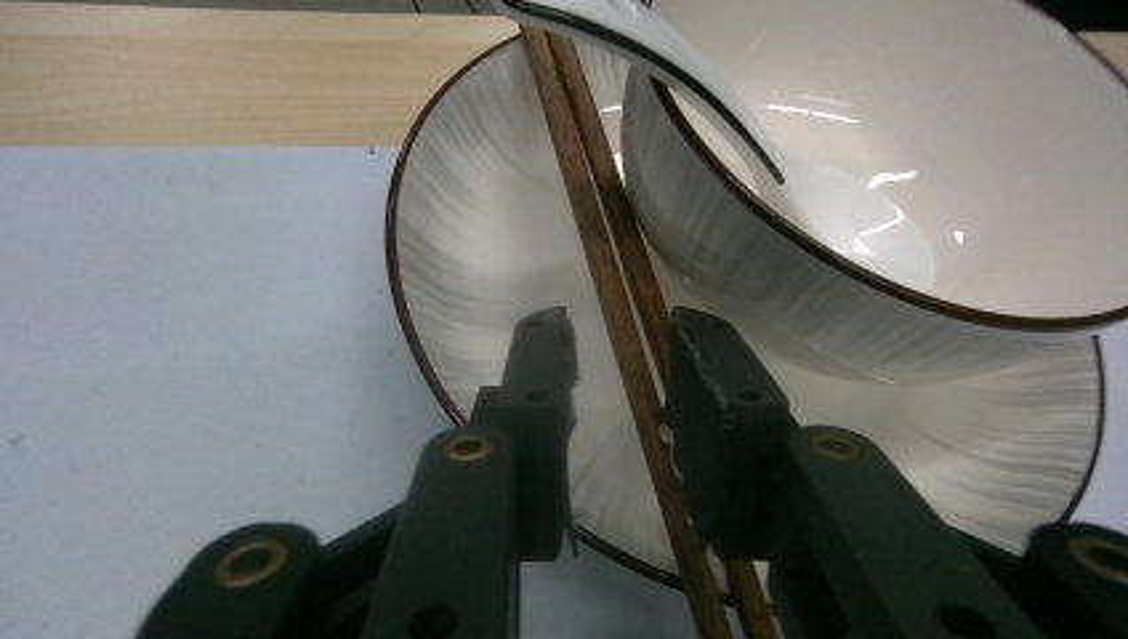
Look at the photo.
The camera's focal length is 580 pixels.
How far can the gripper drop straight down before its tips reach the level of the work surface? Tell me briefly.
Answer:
The drop is 0.040m.
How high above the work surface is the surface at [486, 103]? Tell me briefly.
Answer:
It's 0.024m up.
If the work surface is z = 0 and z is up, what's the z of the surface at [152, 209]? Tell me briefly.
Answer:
Its height is 0.000m.
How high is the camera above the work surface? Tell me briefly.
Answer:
It's 0.140m up.
